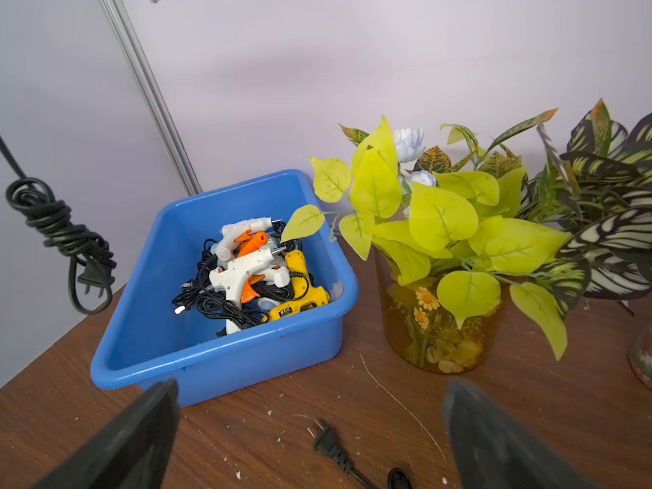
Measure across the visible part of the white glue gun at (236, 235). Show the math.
True span ≈ 11.4 cm
Endpoints: (214, 253), (258, 218)
Span in the image = √((258 - 214)² + (253 - 218)²) = 56 px
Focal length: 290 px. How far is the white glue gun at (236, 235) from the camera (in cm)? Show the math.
Depth = focal length · true span / span in the image = 290 · 11.4 / 56 = 59.0 cm
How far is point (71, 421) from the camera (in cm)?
42.6
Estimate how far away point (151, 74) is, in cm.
67.2
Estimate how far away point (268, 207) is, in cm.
63.8
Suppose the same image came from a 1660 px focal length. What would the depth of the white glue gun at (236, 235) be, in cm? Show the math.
Depth = focal length · true span / span in the image = 1660 · 11.4 / 56 = 337.9 cm
